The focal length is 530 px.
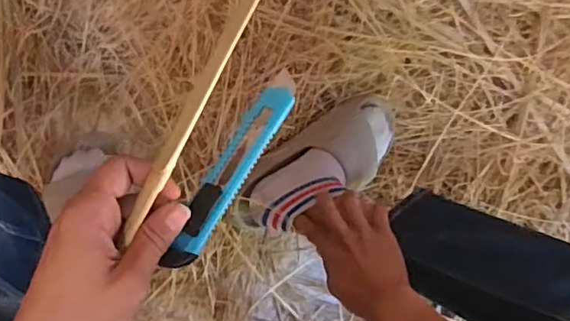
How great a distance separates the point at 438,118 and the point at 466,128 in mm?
53

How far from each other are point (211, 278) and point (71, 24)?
1.390 ft

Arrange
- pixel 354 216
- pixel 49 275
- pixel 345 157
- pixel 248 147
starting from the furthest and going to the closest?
pixel 345 157 → pixel 354 216 → pixel 248 147 → pixel 49 275

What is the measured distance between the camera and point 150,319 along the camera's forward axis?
0.751m

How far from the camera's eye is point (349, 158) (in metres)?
0.740

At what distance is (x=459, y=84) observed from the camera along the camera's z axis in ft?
2.729

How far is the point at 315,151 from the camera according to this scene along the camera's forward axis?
747 millimetres

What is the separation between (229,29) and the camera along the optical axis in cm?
73.1

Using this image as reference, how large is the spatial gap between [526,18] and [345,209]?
44.9 centimetres

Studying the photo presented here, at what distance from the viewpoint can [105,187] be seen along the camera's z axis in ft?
1.029

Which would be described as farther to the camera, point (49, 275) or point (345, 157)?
point (345, 157)

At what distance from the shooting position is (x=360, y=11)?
75.6 centimetres

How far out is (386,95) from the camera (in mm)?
816

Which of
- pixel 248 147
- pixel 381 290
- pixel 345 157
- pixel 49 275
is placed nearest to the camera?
pixel 49 275

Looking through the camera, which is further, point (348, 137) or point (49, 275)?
point (348, 137)

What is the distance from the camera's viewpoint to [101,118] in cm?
80.2

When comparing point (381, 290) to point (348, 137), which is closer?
point (381, 290)

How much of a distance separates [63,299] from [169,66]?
1.683ft

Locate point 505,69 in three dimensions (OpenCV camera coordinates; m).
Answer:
(0.327, -0.136, 0.841)

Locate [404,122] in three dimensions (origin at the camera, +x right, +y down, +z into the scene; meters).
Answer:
(0.183, -0.058, 0.850)

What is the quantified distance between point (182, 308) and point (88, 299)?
0.502 meters

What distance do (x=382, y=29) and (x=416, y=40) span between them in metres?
0.066

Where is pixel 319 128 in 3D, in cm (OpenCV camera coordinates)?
(4.8, -4.6, 77.3)
